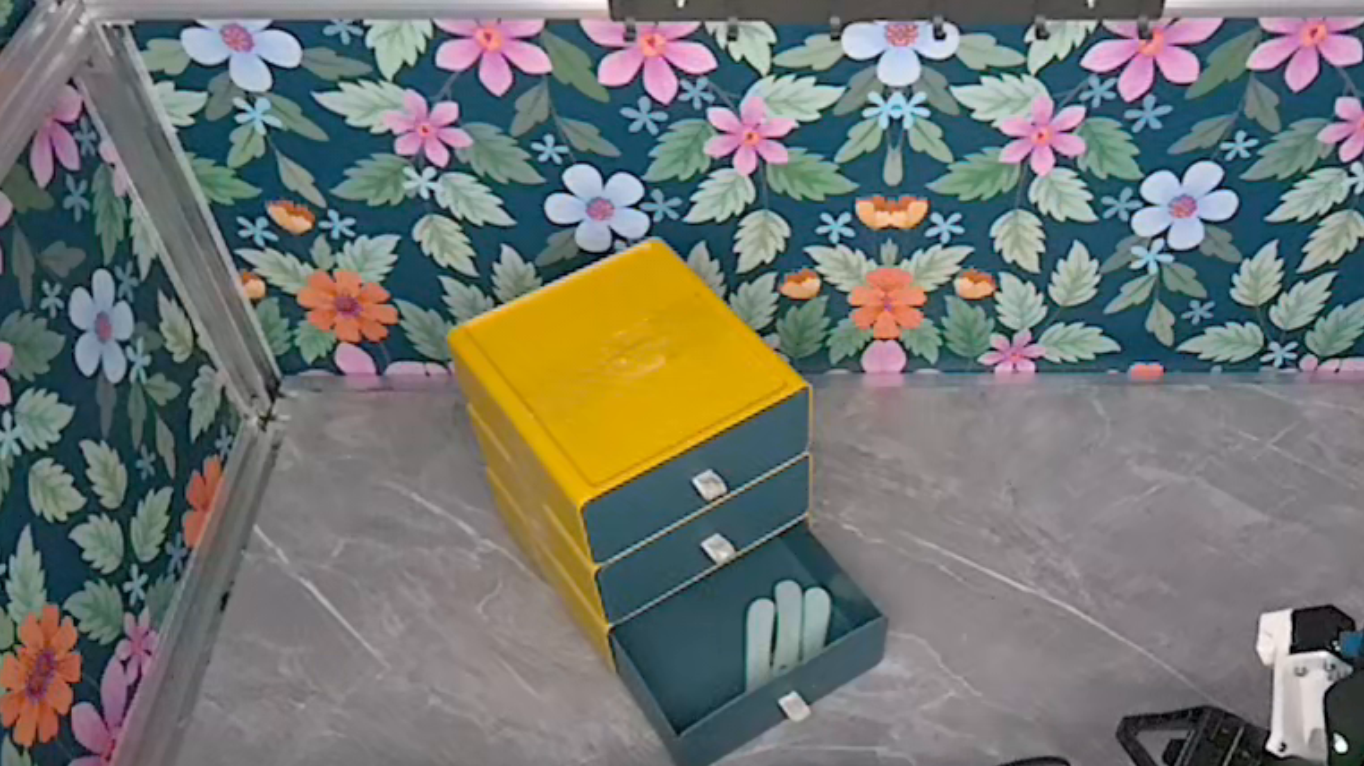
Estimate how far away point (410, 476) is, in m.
1.162
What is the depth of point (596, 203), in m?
1.116
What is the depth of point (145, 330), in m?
1.089
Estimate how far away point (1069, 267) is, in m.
1.167
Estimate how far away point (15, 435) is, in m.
0.923
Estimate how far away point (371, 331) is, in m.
1.219
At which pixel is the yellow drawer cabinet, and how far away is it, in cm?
(598, 374), 93.8 cm
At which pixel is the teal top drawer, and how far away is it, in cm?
(693, 480), 90.5 cm
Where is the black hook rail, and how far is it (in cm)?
(729, 0), 93.0 cm
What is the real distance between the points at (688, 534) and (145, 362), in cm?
51.1
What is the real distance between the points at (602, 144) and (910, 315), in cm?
31.8
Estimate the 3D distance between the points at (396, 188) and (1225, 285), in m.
0.731
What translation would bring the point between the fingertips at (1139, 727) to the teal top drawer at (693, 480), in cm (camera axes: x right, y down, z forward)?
-28.8, -15.7, 8.1
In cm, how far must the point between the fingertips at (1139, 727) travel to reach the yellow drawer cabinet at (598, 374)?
44.3
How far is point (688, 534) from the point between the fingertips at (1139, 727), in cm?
33.6
